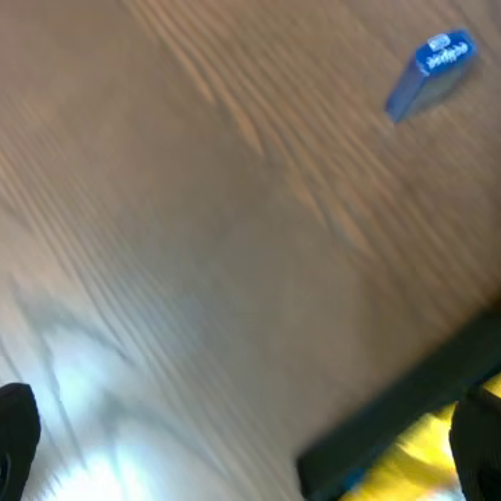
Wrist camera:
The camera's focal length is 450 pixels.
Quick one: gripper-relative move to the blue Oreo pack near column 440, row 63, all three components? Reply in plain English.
131 millimetres to the right, 53 millimetres up and 249 millimetres forward, relative to the hand.
